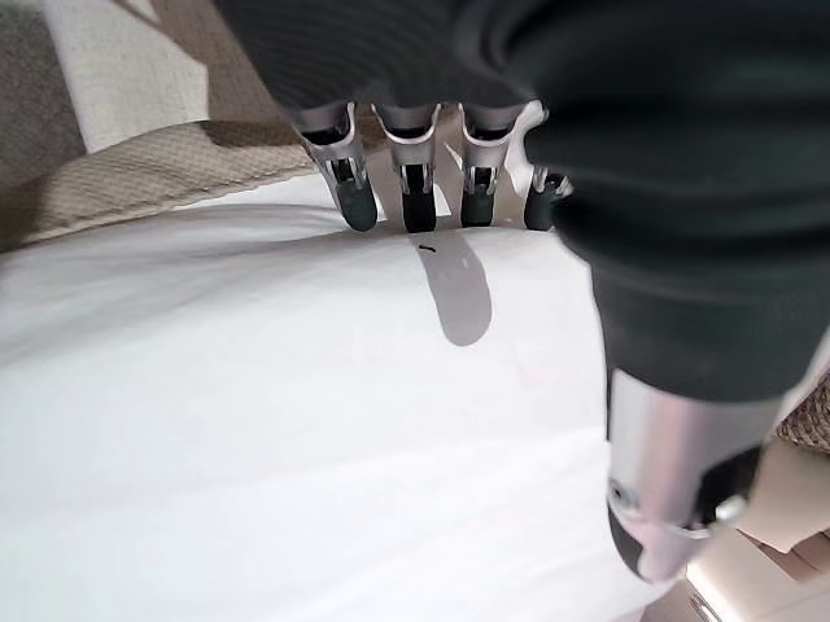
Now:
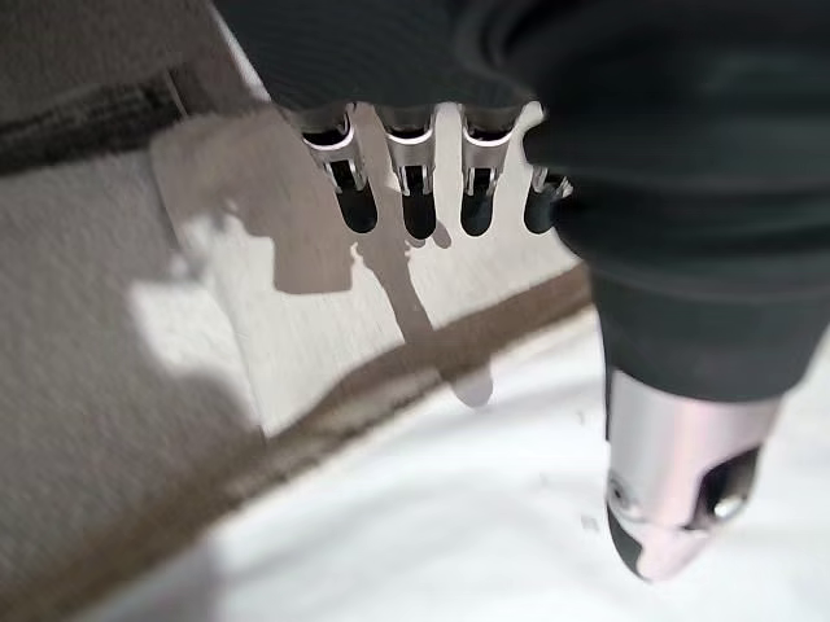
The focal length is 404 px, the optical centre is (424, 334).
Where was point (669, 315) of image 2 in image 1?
on the gripper
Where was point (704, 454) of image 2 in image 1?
moved
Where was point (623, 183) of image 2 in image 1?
on the gripper
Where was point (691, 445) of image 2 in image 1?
moved
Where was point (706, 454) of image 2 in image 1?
moved
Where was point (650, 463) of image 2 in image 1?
moved
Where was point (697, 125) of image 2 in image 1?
on the gripper
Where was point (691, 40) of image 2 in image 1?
on the gripper
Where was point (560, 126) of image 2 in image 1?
on the gripper
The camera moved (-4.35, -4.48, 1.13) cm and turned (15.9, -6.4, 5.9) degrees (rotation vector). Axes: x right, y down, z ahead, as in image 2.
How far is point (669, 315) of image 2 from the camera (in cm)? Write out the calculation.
Same point in image 1: it moves with the camera, so can't triangulate
Estimated depth ≈ 7.5 cm
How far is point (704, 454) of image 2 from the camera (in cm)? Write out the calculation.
Same point in image 1: it moved, so can't triangulate
Estimated depth ≈ 10.5 cm
